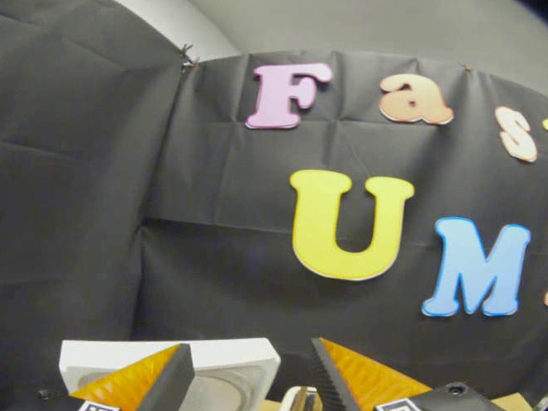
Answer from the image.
(1) Can you tell how far the point at <59, 142> is from the camera? Answer in a sentence.
Solution: The z-distance from the camera to the point at <59, 142> is 527 mm.
(2) Can you tell how far the open lid near <221, 392> is from the camera? Answer in a sentence.
Solution: The z-distance from the camera to the open lid near <221, 392> is 249 mm.
(3) Can you tell how far the point at <94, 139> is from the camera? Answer in a sentence.
Solution: The z-distance from the camera to the point at <94, 139> is 648 mm.
(4) Can you tell how far the point at <289, 293> is from the camera? Answer in a sentence.
Solution: The z-distance from the camera to the point at <289, 293> is 710 mm.
(5) Can you tell how far the point at <245, 125> is from the camera? Answer in a sentence.
Solution: The z-distance from the camera to the point at <245, 125> is 903 mm.
(6) Can you tell how far the point at <435, 169> is from the camera? Answer in a sentence.
Solution: The z-distance from the camera to the point at <435, 169> is 694 mm.
